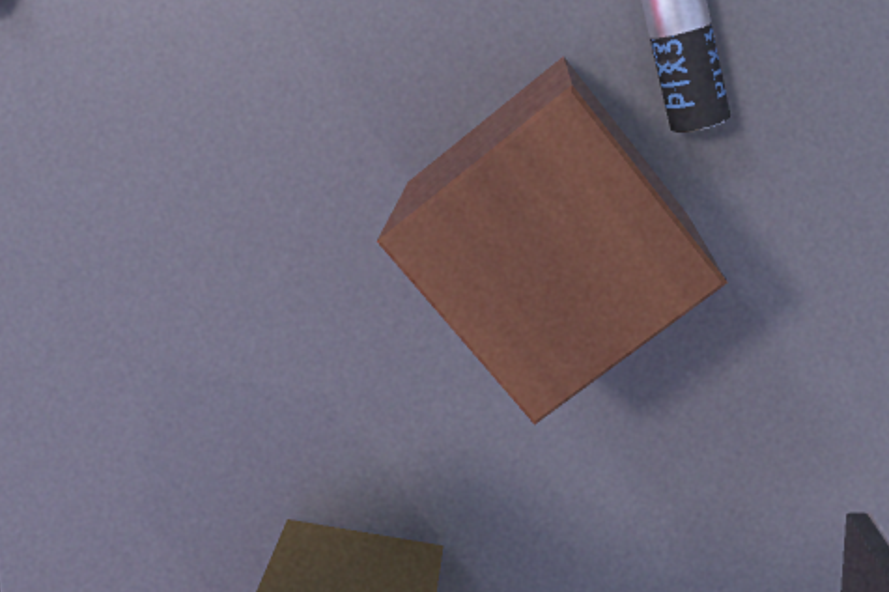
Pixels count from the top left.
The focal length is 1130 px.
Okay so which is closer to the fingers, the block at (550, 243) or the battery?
The block.
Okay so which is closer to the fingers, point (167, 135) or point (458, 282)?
Point (458, 282).
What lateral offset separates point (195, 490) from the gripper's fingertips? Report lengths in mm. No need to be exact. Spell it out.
Left fifty-three millimetres.
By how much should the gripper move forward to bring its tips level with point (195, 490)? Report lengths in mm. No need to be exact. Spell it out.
One hundred three millimetres.
